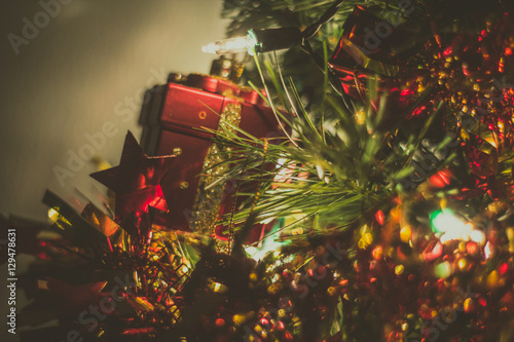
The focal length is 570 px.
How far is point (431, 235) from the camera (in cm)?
13.5
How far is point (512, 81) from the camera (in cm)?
14.0
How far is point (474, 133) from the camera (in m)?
0.141
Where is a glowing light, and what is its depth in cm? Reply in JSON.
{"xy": [232, 45], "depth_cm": 19.7}
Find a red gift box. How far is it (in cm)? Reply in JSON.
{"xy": [193, 144], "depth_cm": 20.2}
